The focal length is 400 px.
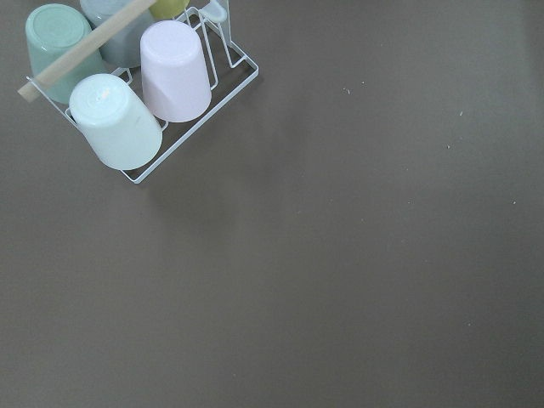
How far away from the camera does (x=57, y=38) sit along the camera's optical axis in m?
0.377

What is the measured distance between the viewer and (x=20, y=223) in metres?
0.495

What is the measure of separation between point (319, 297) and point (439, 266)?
165 millimetres

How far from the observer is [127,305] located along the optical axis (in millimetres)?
485

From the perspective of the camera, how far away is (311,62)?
0.563 meters

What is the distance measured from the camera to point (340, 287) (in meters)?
0.506

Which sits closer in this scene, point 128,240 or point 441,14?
point 128,240

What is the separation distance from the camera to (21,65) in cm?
53.5

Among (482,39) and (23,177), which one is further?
(482,39)

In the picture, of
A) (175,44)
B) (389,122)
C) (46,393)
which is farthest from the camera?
(389,122)

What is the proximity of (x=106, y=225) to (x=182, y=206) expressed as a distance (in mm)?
97

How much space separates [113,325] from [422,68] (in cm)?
54.4

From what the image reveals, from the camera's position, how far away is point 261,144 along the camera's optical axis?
0.535 m

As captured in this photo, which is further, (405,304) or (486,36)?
(486,36)

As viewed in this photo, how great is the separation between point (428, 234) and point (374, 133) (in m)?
0.156

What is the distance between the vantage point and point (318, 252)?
513 mm

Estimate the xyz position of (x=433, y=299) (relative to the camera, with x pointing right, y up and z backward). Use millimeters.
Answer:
(209, -121, -511)

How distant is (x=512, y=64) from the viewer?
58.3 centimetres

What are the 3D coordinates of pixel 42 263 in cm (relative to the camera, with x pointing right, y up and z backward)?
(-28.4, -7.1, -48.8)

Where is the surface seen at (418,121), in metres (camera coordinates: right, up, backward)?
(0.206, 0.120, -0.557)

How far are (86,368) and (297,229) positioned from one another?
30.6 centimetres

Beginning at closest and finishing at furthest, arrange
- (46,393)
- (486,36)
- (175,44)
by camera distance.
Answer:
(175,44) → (46,393) → (486,36)

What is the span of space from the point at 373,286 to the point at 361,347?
0.077 m
